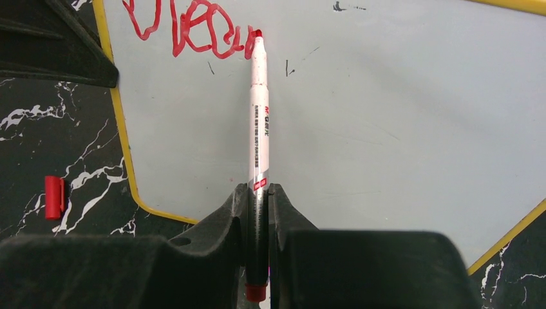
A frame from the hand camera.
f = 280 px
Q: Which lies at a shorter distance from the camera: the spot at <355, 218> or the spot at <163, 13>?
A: the spot at <163, 13>
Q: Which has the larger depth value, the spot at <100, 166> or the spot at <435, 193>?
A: the spot at <100, 166>
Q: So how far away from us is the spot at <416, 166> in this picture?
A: approximately 180 mm
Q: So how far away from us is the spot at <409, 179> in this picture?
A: approximately 187 mm
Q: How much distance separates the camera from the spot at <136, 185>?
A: approximately 223 mm
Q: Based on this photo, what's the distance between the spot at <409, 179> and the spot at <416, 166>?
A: approximately 11 mm
